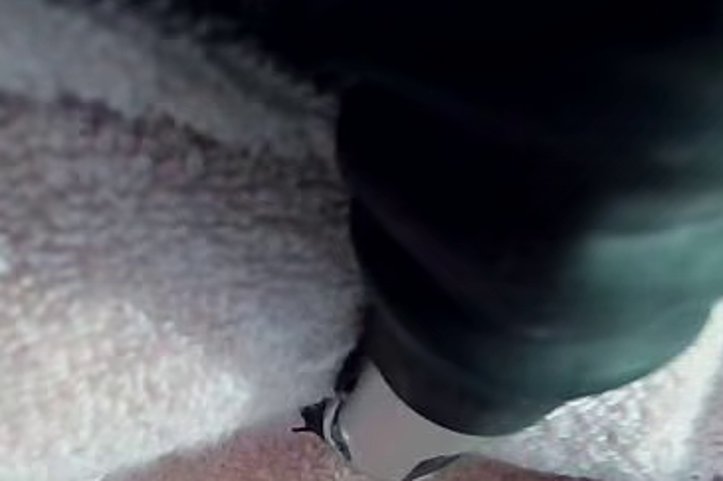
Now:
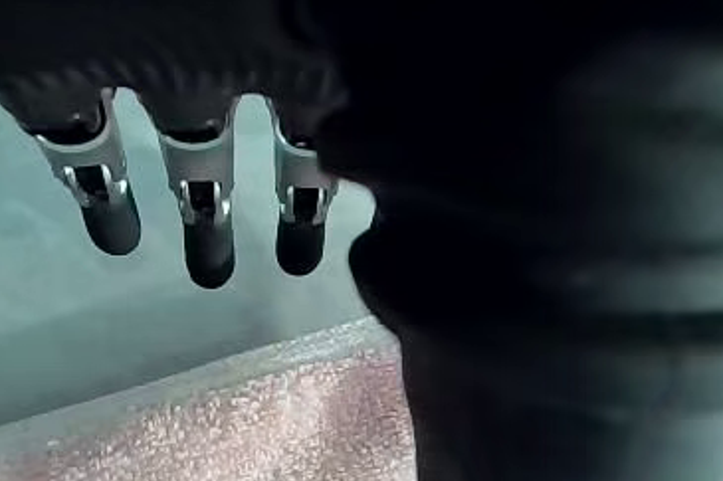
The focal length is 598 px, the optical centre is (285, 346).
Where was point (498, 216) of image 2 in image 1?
on the gripper
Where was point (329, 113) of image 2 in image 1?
on the gripper
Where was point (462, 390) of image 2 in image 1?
on the gripper
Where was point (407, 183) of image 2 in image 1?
on the gripper
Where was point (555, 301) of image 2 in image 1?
on the gripper
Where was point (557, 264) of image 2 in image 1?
on the gripper
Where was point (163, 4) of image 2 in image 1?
on the gripper
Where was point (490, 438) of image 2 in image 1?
on the gripper
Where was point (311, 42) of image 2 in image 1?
on the gripper
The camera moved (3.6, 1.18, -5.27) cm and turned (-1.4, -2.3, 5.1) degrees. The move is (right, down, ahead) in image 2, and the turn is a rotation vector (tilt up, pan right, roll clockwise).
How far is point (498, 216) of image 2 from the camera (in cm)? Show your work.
In image 1: it moves with the camera, so can't triangulate
Depth by eye ~ 5.5 cm
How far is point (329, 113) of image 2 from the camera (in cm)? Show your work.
In image 1: it moves with the camera, so can't triangulate
Depth by eye ~ 6.7 cm
